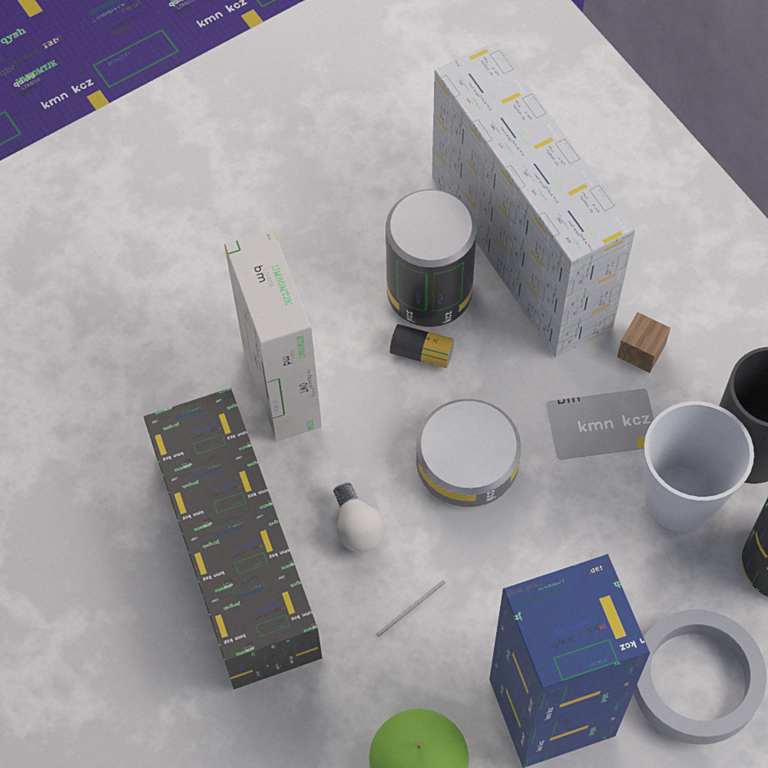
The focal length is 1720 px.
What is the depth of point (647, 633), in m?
1.324
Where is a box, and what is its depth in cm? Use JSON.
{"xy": [566, 660], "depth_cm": 112.2}
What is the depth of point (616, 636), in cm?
112.9
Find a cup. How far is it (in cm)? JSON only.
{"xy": [694, 463], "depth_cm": 139.8}
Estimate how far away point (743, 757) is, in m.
1.304
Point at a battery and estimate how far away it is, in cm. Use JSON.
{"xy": [422, 345], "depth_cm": 143.7}
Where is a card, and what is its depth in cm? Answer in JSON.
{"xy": [600, 423], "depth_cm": 142.9}
